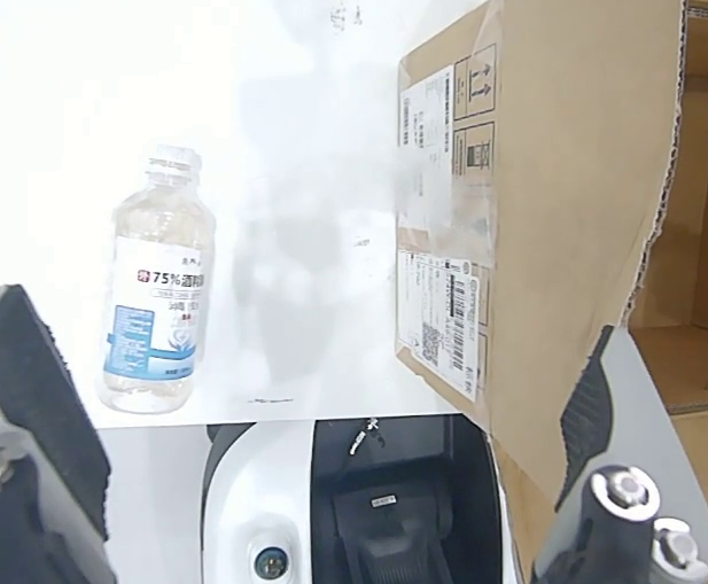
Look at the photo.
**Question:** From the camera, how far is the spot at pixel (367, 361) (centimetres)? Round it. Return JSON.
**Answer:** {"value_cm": 46}

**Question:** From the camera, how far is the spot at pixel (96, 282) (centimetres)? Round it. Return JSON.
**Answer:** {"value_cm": 39}

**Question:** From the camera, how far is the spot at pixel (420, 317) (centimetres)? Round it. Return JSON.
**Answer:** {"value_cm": 40}

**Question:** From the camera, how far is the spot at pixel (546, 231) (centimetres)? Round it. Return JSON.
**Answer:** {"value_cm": 23}

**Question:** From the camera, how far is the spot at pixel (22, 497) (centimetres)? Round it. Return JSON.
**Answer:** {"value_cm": 7}

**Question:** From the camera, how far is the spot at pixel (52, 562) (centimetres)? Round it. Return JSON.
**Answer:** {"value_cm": 7}

